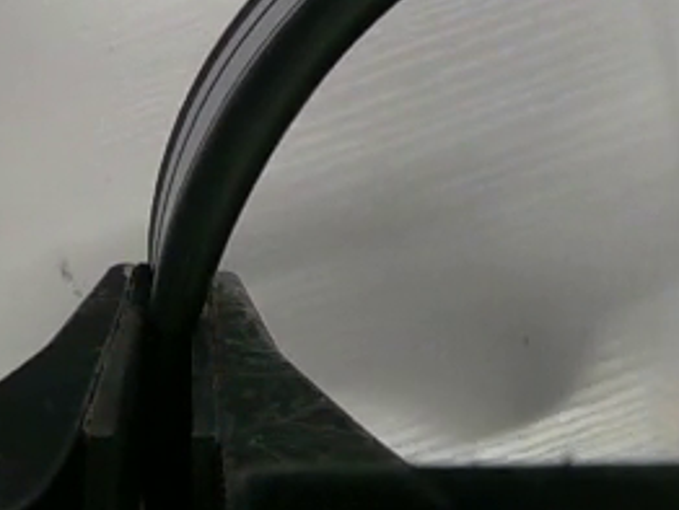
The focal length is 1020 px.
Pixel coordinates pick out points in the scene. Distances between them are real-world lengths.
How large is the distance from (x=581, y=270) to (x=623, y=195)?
2.6 centimetres

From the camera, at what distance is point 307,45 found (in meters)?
0.115

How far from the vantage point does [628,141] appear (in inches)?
12.20

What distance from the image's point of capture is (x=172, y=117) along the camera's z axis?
277 mm

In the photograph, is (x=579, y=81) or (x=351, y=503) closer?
(x=351, y=503)

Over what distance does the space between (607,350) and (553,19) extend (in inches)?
3.90

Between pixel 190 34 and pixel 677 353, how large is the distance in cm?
17.3

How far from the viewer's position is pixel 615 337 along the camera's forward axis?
314 millimetres

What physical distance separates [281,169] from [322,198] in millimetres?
14

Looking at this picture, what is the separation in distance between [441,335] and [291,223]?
2.16 inches

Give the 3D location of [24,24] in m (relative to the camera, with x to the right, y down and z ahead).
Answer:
(-0.086, -0.063, 0.266)

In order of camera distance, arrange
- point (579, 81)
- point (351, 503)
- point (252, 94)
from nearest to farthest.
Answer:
point (351, 503) < point (252, 94) < point (579, 81)

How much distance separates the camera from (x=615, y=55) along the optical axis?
0.307 m

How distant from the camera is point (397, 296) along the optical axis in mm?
297

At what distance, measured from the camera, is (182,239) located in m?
0.117

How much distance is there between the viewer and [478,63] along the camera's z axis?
0.297 m

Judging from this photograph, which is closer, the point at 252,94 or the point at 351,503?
the point at 351,503

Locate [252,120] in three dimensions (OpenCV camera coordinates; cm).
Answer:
(-1.0, -1.6, 11.6)

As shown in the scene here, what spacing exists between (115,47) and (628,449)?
7.53 inches

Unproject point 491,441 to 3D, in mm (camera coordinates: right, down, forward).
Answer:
(43, 54, 308)

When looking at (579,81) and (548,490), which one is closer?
(548,490)

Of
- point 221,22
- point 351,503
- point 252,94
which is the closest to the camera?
point 351,503

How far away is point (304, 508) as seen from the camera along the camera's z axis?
34 mm
